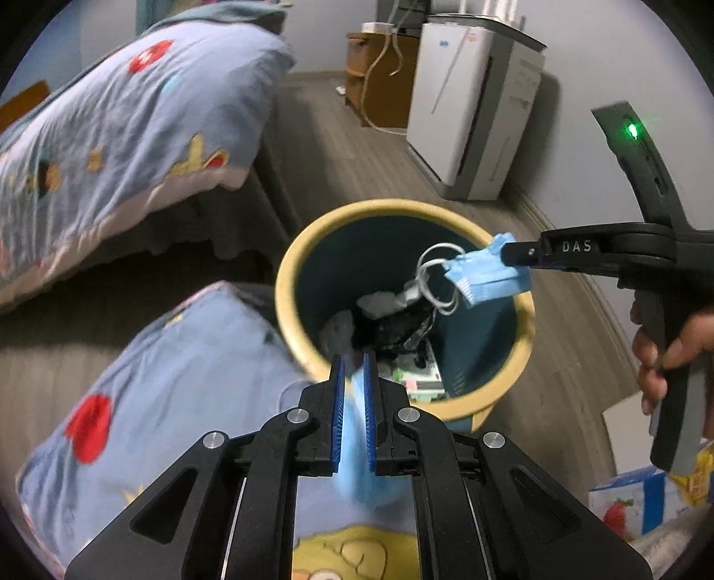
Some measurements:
In the real scene, the white appliance near 469,112 and the printed blue cushion near 147,402 are separated by 864mm, point to point.
The camera sees the white appliance near 469,112 at a depth of 574mm.
Of the point at 325,154 and the printed blue cushion near 147,402, the camera is closer to the printed blue cushion near 147,402.
With the point at 279,351 set to zero depth, the point at 442,80 sits at 383mm.
Out of the point at 568,333 and the point at 450,403, the one further from the camera is the point at 568,333.
